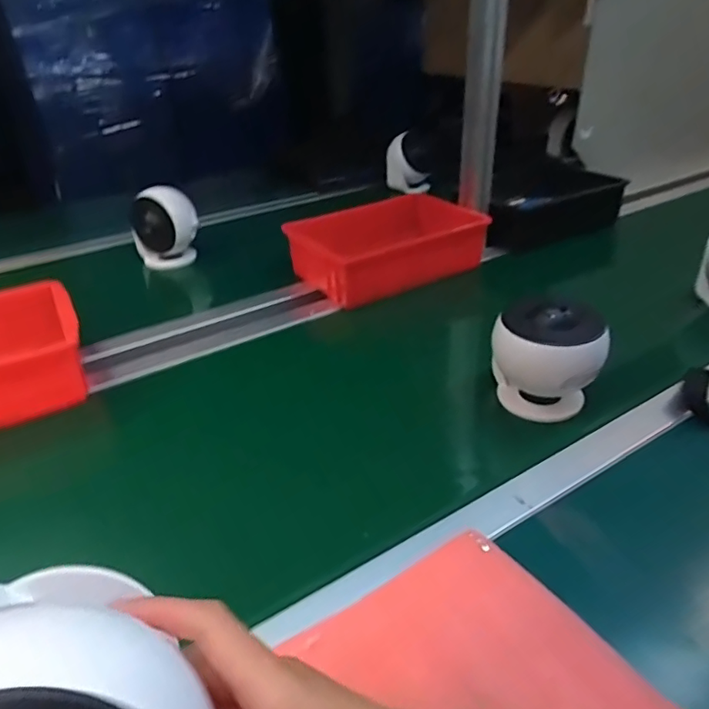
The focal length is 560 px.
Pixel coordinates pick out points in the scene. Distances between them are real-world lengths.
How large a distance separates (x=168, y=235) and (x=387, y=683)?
2.758 ft

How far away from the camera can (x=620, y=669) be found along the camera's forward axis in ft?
1.198

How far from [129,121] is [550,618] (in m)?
2.611

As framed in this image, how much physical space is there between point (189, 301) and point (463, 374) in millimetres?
564

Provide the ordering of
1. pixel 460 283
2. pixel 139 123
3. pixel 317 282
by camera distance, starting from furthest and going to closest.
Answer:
pixel 139 123
pixel 460 283
pixel 317 282

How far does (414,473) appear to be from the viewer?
1207mm

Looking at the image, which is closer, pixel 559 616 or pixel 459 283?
pixel 559 616

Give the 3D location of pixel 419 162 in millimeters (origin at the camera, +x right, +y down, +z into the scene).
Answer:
(273, -803, 2357)

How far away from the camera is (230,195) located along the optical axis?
1790 mm

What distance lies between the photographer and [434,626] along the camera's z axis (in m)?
0.394

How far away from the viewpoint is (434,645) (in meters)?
0.385

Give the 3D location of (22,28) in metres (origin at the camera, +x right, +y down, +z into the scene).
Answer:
(-1.220, -1.197, 2.068)

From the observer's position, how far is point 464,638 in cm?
38.6

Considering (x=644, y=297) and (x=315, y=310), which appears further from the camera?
(x=644, y=297)

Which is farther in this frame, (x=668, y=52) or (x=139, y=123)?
(x=139, y=123)

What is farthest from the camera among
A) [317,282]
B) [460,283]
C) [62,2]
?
[62,2]

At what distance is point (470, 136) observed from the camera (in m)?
0.961

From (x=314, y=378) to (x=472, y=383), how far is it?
1.505 ft

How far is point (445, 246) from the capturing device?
1.046m

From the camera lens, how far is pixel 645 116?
91.4 centimetres

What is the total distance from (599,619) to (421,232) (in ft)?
2.482

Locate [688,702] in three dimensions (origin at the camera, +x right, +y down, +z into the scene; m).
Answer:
(0.254, 0.264, 0.427)

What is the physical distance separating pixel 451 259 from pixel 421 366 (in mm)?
255
